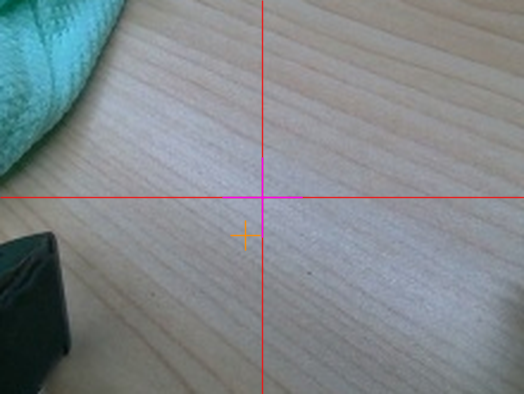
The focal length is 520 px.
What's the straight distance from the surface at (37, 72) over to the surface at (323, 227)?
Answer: 73 millimetres
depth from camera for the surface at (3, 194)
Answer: The surface at (3, 194) sits about 112 millimetres away.
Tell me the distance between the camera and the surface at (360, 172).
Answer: The camera is 113 millimetres from the surface at (360, 172).
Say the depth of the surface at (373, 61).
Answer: About 128 millimetres from the camera.
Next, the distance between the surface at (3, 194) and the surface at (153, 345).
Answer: Roughly 48 millimetres in a straight line.
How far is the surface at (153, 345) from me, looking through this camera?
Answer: It's about 96 millimetres away.
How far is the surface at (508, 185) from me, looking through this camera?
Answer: It's roughly 111 millimetres from the lens.
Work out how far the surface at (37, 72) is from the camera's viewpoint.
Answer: Its depth is about 118 millimetres.
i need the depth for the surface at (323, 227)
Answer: Roughly 107 millimetres.
